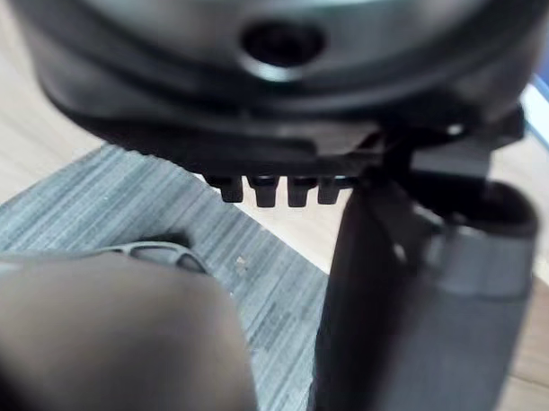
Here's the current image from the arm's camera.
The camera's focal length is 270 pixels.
**I'm trying to figure out how much farther back the spot at <244, 230> is than the spot at <348, 126>. Any idea?
[A] 56 cm [B] 28 cm [C] 111 cm [D] 224 cm**
[A] 56 cm

**Say the depth of the spot at <172, 128>.
[A] 5 cm [B] 1 cm [C] 2 cm [D] 3 cm**
[A] 5 cm

**How far back from the lens is the spot at <48, 211>?
[A] 52 cm [B] 14 cm [C] 100 cm [D] 27 cm**
[A] 52 cm

**Kindly provide the distance between the spot at <139, 175> and the spot at <172, 128>.
[A] 95 cm [B] 37 cm [C] 59 cm [D] 153 cm**
[C] 59 cm

**Need depth of the spot at <22, 229> from the camera.
[A] 27 cm [B] 92 cm [C] 170 cm [D] 50 cm**
[D] 50 cm

